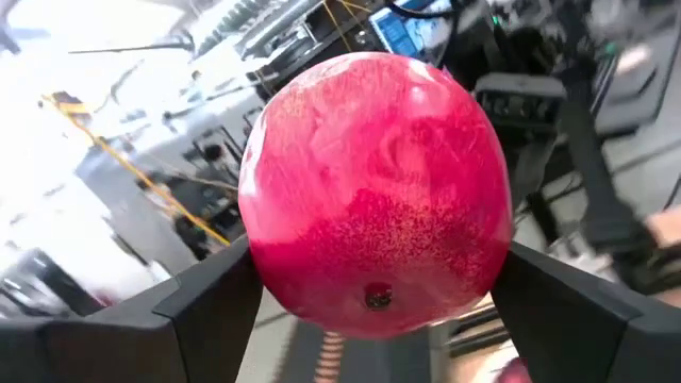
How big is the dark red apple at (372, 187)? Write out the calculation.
True size ≈ 7.4 cm
Edges: (338, 56), (410, 330)
Size in the image = √((410 − 338)² + (330 − 56)²) = 283 px
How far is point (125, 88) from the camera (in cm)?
409.8
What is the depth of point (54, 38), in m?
3.53
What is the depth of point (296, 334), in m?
2.74
